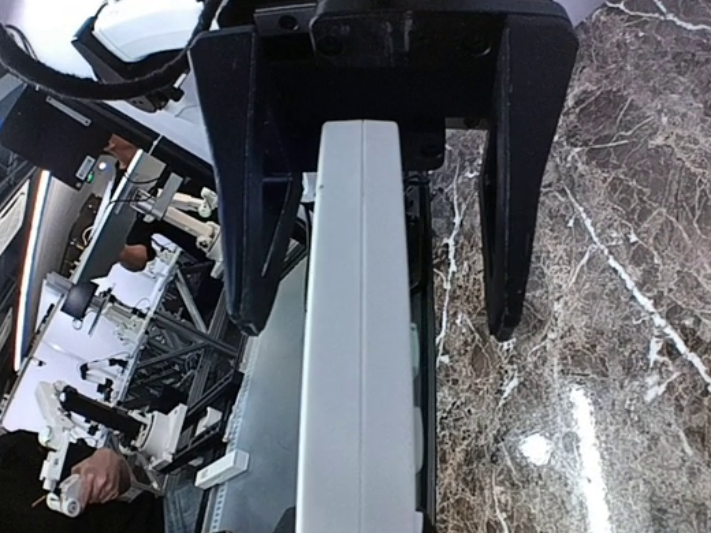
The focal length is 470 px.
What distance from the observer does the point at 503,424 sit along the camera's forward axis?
0.335m

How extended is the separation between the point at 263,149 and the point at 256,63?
24 millimetres

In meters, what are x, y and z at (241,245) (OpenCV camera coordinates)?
(-0.030, -0.006, 0.121)

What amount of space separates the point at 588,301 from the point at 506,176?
0.263 m

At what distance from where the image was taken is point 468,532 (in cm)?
7.7

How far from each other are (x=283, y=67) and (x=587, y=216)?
0.327 meters

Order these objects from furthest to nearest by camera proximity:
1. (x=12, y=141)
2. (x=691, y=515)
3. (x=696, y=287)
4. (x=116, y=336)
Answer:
(x=116, y=336), (x=12, y=141), (x=696, y=287), (x=691, y=515)

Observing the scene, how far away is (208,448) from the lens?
0.843 meters

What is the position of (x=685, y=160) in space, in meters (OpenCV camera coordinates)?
(0.258, -0.087, 0.300)

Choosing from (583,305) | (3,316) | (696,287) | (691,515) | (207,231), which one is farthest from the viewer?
(3,316)

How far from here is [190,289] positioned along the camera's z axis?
3792 mm

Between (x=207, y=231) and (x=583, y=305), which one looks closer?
(x=583, y=305)

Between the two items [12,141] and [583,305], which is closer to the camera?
[583,305]

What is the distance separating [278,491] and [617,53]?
0.671m

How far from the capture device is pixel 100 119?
2.425 ft

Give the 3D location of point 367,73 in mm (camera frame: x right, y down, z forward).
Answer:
(3, -56, 128)

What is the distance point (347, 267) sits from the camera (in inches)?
3.61

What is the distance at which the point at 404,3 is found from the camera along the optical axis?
0.363 feet

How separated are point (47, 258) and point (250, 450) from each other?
16.774 feet

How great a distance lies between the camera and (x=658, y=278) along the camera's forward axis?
281mm

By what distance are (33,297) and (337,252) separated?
5.623 m

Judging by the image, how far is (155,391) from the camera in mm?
3540

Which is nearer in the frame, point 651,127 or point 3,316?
point 651,127
